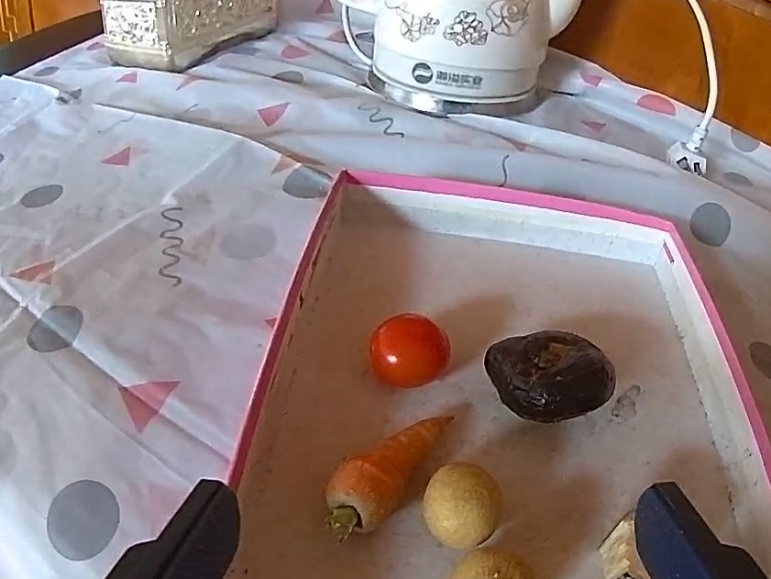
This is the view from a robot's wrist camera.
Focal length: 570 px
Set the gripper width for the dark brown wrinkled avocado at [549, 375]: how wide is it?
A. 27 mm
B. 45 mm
B
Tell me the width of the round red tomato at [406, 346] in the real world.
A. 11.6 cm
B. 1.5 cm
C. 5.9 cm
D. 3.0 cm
D
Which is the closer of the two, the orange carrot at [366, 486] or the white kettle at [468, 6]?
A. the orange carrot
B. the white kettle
A
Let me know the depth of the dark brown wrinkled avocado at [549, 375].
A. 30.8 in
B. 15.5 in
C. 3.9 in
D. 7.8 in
D
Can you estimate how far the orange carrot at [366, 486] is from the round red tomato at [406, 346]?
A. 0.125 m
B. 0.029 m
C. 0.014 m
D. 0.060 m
D
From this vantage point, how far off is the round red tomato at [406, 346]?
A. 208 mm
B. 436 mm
A
